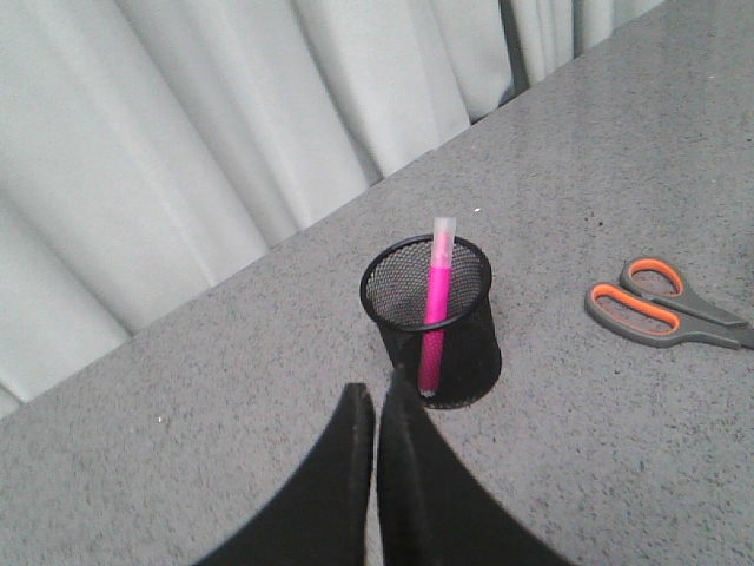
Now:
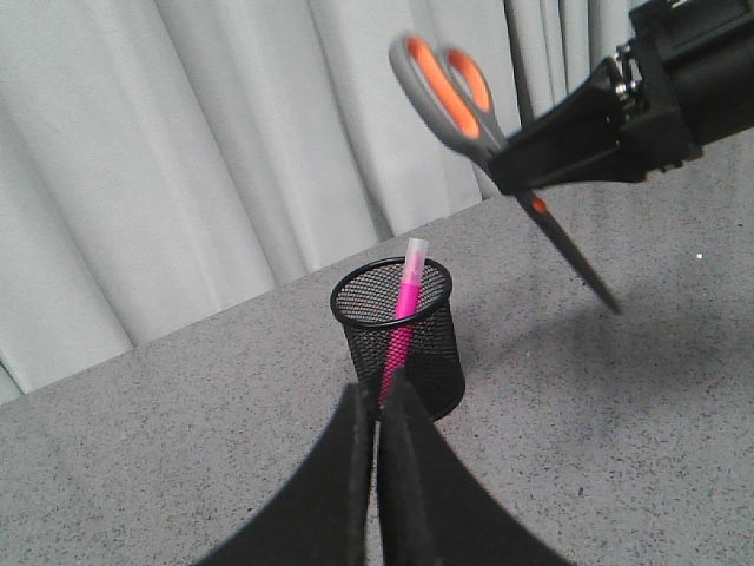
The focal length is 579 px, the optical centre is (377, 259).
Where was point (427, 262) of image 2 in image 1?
[456, 240]
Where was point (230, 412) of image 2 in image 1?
[258, 406]
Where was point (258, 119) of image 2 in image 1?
[229, 72]
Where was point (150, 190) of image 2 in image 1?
[119, 169]
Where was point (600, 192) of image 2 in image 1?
[596, 107]
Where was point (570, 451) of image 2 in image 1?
[624, 421]
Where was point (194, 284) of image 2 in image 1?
[184, 262]
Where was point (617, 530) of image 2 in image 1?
[685, 504]
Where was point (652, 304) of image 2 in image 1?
[675, 244]
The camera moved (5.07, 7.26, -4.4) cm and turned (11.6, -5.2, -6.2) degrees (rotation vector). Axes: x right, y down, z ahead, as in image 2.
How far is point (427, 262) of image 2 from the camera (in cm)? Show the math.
In image 1: (456, 240)
Lens distortion: small
With the camera's turn undone = (456, 240) rotated by (-11.6, 5.2, 6.2) degrees = (507, 371)
Disparity in y = 371 - 262 = 109 px
Pixels from centre = 371 - 259 = 112 px
Depth = (focal length * move down - pixels from centre * move ahead) / disparity = (579 * 7.26 - 112 * (-4.4)) / 109 = (4203.54 - (-492.8)) / 109 = 4696.34 / 109 = 43.1 cm
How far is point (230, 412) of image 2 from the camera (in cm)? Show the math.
In image 1: (258, 406)
Lens distortion: small
With the camera's turn undone = (258, 406) rotated by (-11.6, 5.2, 6.2) degrees = (283, 523)
Disparity in y = 523 - 412 = 111 px
Pixels from centre = 523 - 259 = 264 px
Depth = (focal length * move down - pixels from centre * move ahead) / disparity = (579 * 7.26 - 264 * (-4.4)) / 111 = (4203.54 - (-1161.6)) / 111 = 5365.14 / 111 = 48.3 cm
